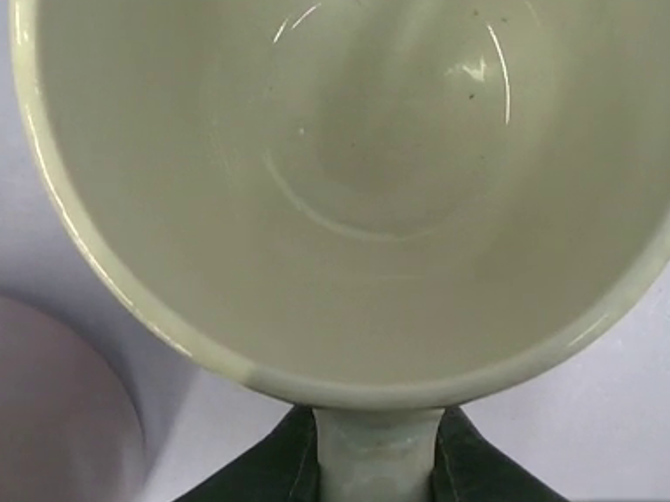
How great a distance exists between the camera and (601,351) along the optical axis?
17.1 cm

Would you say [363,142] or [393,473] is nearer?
[393,473]

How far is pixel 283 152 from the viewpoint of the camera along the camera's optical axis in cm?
14.5

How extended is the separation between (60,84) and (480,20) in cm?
8.3

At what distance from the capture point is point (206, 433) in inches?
7.25

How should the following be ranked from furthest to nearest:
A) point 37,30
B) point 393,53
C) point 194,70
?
point 393,53 > point 194,70 > point 37,30

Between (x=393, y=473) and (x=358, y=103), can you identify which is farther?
(x=358, y=103)

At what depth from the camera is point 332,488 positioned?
0.096 metres

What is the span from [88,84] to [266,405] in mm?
111

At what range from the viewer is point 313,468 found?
0.323ft

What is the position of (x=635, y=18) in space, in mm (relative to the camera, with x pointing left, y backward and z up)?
(-42, -94, 32)

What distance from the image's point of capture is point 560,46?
0.117m

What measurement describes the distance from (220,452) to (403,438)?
4.04 inches

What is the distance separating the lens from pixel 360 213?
147 mm

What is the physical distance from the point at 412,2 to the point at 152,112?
61mm

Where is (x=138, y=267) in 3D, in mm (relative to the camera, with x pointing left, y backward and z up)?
(24, -85, -2)

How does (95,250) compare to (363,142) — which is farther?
(363,142)

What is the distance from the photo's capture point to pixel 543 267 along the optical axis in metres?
0.097

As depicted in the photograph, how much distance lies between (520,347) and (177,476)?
5.35 inches

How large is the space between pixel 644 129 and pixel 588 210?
0.53 inches

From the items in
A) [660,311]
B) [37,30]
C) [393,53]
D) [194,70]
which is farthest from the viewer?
[660,311]

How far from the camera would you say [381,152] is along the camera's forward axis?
0.482 feet

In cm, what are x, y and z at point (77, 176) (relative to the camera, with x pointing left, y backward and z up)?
(3.0, -8.3, 0.8)
